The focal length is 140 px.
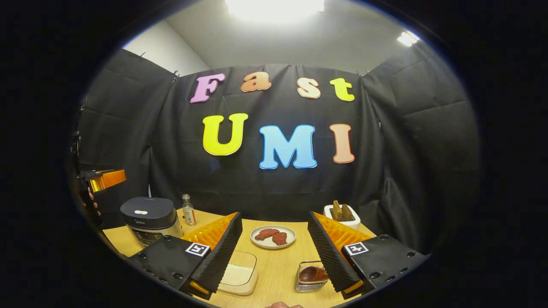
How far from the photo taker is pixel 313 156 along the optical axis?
81.9 cm

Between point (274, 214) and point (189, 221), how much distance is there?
50.0 centimetres

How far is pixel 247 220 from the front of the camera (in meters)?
0.701

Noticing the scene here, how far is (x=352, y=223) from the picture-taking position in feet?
1.158

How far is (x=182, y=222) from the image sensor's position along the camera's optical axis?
54.4cm

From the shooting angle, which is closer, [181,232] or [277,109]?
[181,232]

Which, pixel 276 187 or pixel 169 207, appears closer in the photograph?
pixel 169 207

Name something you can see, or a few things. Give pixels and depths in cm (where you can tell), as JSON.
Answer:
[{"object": "wire chopstick holder", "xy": [310, 287]}, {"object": "wooden table", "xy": [278, 265]}, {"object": "cooker", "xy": [147, 218]}, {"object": "small bottle", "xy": [187, 210], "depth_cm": 53.0}]

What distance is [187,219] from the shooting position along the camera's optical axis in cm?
52.5

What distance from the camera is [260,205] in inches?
30.70

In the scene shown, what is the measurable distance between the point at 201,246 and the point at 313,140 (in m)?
0.843

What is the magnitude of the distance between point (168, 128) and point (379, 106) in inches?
64.32

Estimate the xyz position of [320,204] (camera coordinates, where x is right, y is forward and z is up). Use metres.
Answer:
(0.283, 0.782, -0.338)

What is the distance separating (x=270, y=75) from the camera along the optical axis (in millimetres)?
900

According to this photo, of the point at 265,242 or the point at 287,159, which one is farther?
the point at 287,159

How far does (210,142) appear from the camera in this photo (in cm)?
80.3

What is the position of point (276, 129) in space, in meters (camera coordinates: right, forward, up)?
(0.005, 0.833, 0.194)

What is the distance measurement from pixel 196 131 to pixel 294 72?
0.928 m
